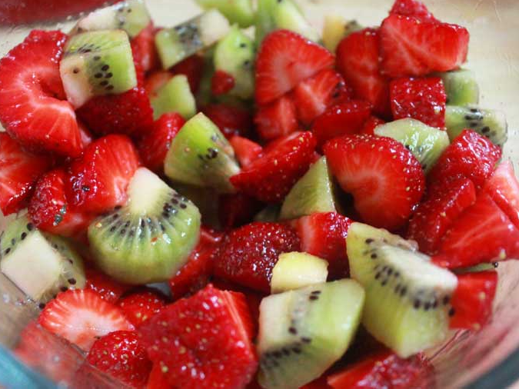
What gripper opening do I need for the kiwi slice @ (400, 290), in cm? 2.3 centimeters
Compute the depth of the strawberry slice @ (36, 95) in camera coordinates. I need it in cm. 27.1 centimeters
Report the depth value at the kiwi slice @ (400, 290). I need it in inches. 9.3 inches
